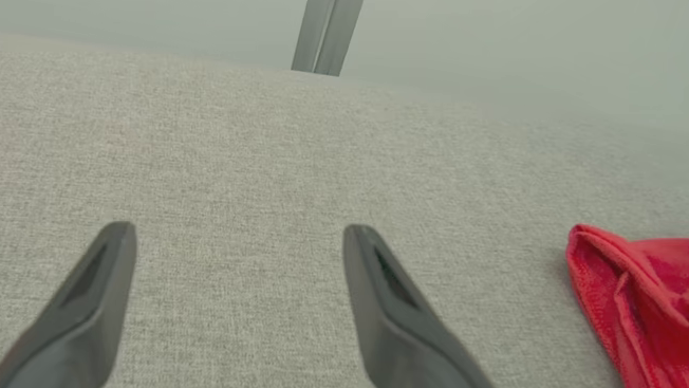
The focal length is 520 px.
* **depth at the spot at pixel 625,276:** 265 millimeters
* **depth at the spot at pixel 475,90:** 857 millimeters
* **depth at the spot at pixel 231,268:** 226 millimeters
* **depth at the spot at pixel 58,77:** 321 millimeters
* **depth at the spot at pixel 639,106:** 955 millimeters
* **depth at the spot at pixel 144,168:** 263 millimeters
